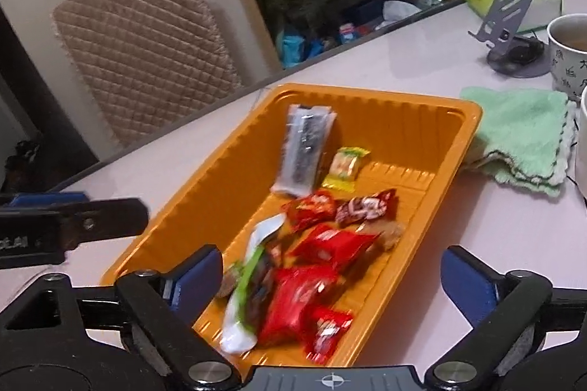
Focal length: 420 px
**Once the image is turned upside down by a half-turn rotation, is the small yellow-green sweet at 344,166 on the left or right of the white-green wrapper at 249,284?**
left

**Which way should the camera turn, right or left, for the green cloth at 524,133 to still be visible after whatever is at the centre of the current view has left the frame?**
right

